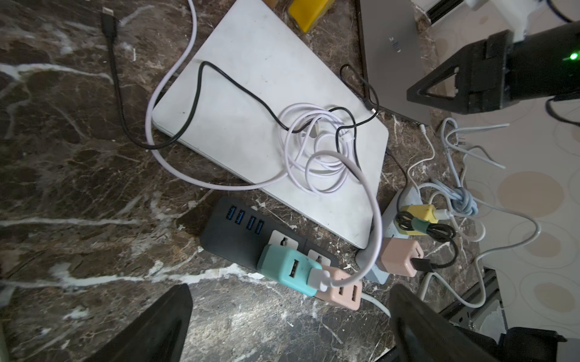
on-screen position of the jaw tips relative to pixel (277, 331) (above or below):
Above
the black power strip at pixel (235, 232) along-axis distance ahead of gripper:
85 millimeters
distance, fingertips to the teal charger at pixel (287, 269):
65 millimeters
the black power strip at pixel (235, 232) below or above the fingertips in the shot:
Above
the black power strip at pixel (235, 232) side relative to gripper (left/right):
Left
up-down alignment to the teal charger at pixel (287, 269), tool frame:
Down: 41 millimeters
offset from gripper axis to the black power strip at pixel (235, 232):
Left: 48 millimeters; down: 37 millimeters
